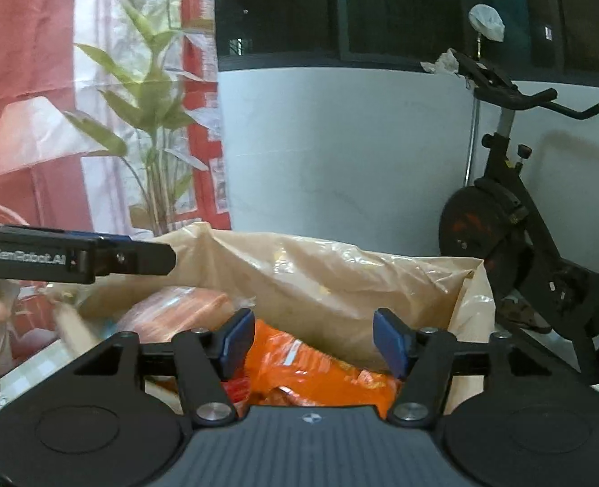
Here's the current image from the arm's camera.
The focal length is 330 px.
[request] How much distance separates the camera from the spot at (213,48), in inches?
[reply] The spot at (213,48) sits about 27.5 inches away.
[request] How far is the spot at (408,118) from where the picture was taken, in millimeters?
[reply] About 1230 millimeters from the camera.
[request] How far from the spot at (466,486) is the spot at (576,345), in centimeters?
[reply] Looks like 114.7 centimeters.
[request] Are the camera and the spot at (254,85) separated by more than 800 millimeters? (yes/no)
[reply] yes
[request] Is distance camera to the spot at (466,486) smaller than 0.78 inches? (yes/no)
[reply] no
